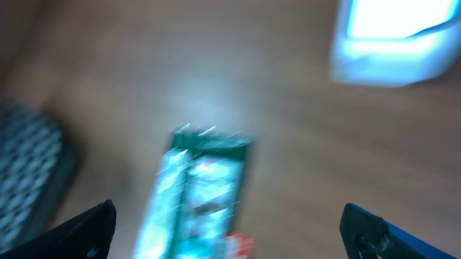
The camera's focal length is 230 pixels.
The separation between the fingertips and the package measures 26.9 cm.
